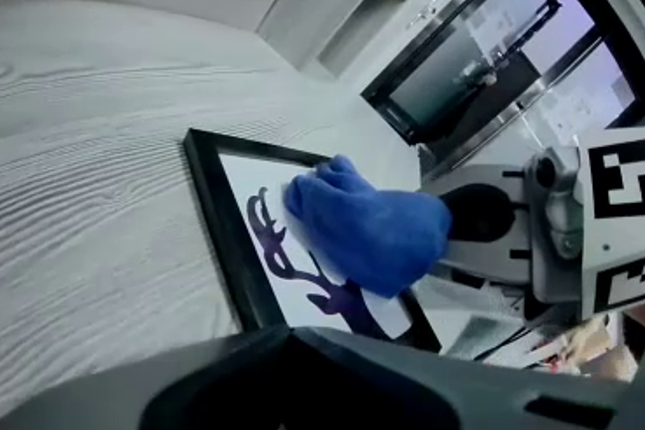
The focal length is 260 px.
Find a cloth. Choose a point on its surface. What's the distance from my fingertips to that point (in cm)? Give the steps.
Where the fingertips would meet: pixel (309, 325), depth ≈ 11.0 cm
Cloth: pixel (362, 221), depth ≈ 15.1 cm
Forward = object depth - fingertip depth = 15.1 - 11.0 = 4.1 cm
Right of the fingertips ≈ 3.4 cm
Down from the fingertips ≈ -4.4 cm
Total distance = sqrt(forward^2 + right^2 + down^2) = sqrt(4.1^2 + 3.4^2 + (-4.4)^2) = 6.9 cm
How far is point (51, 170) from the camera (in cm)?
9.7
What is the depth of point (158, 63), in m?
0.201
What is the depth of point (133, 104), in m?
0.155
